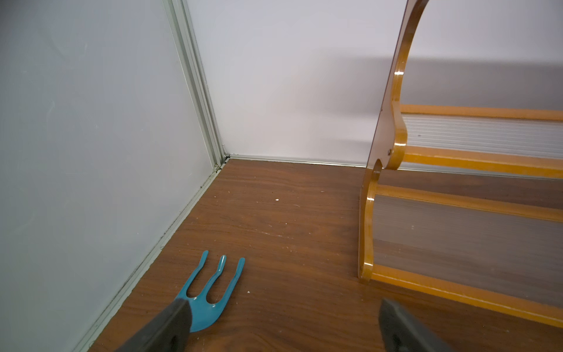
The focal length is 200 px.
d_depth(the spot at pixel column 201, row 173, the blue fork at pixel column 207, row 292) (centimeters) ... 25.1
the spot at pixel column 439, row 140 camera range (centimeters) ... 21.2
distance from camera to the spot at pixel column 68, row 141 (centimeters) ... 24.7
